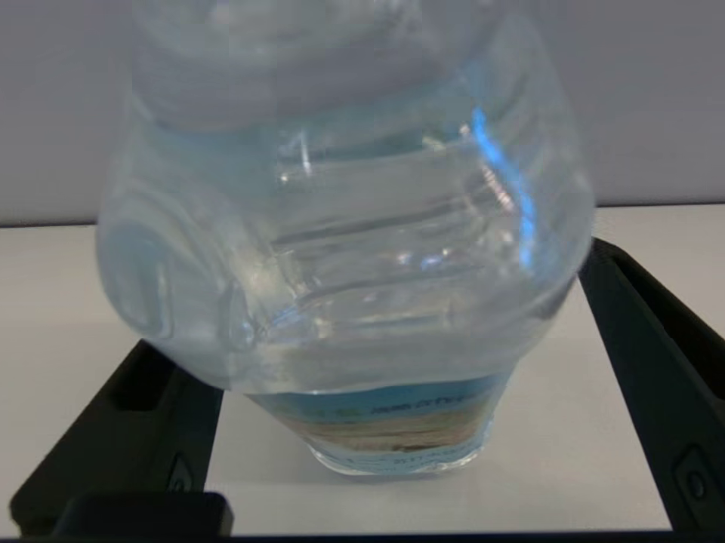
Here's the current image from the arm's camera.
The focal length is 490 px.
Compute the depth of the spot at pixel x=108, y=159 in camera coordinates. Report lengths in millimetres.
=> 197 millimetres
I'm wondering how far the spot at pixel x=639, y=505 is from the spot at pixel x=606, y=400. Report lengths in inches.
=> 1.3 inches
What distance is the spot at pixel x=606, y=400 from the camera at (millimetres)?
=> 164 millimetres
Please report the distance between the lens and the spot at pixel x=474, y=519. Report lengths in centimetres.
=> 15.2 centimetres
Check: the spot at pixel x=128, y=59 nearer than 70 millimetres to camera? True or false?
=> false
